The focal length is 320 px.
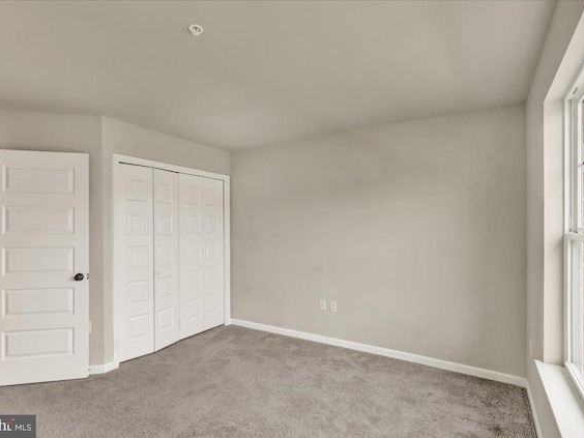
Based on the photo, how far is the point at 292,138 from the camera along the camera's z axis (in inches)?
159

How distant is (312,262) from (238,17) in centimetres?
286

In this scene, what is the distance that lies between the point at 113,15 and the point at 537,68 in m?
2.64

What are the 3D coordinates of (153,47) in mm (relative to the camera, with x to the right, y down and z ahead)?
(-841, -1048, 1967)

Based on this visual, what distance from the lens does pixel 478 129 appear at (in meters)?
2.99

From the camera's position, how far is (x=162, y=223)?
12.4 ft

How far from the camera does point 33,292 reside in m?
2.95

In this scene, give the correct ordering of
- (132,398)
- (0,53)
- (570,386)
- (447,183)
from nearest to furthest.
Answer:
(570,386), (0,53), (132,398), (447,183)

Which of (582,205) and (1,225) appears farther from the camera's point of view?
(1,225)

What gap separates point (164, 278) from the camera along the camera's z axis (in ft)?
12.5

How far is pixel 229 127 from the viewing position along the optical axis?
11.8 ft

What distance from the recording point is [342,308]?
3.76 meters

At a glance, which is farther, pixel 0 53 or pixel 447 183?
pixel 447 183

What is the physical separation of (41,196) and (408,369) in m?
3.83

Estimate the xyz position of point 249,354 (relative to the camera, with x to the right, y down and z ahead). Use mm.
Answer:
(-472, 1500, 3552)

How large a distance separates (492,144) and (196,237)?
3.50 m

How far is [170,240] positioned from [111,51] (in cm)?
231

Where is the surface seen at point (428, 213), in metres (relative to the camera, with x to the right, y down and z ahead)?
(1.38, -0.05, 3.24)

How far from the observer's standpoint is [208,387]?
9.27 ft

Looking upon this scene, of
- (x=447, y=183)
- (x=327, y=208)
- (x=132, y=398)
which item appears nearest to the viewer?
(x=132, y=398)

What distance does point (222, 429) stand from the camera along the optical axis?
2247 millimetres

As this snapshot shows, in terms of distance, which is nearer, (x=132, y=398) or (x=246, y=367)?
(x=132, y=398)

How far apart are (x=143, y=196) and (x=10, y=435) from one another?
2.23 meters
